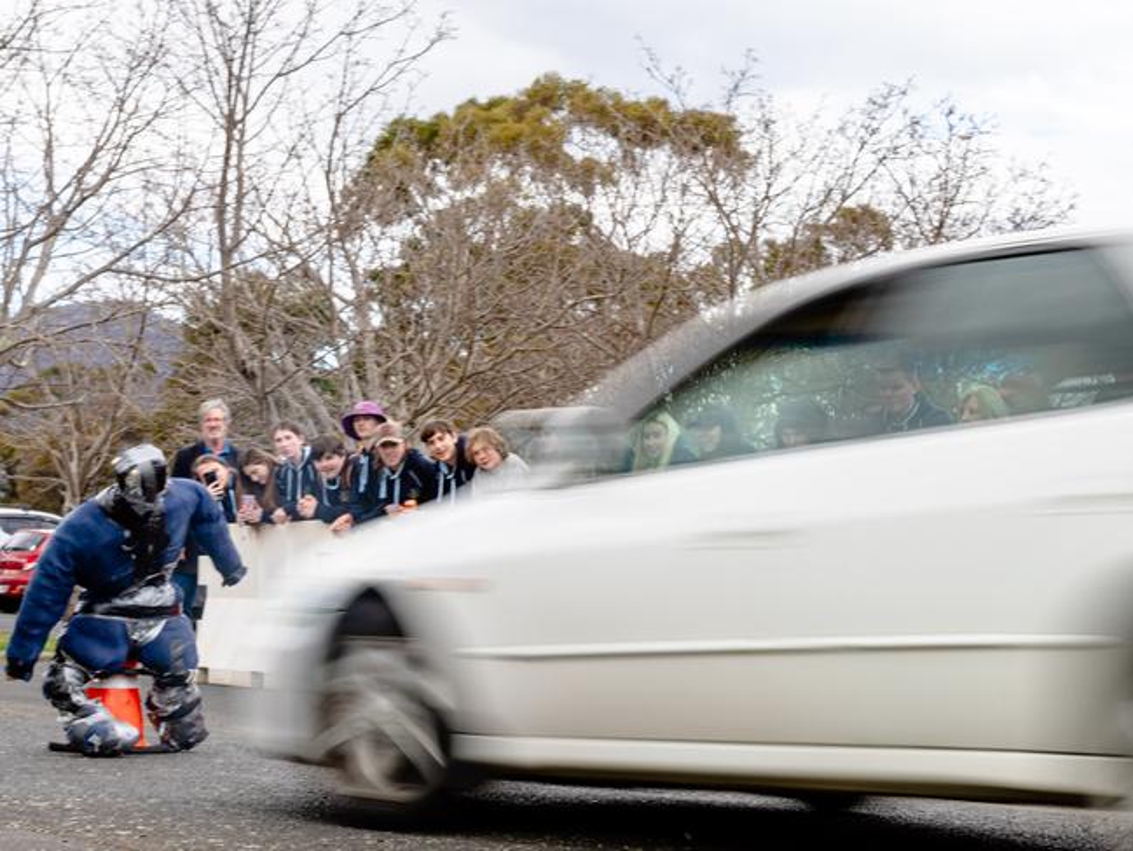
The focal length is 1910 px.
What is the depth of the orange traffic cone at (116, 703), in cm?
875.0
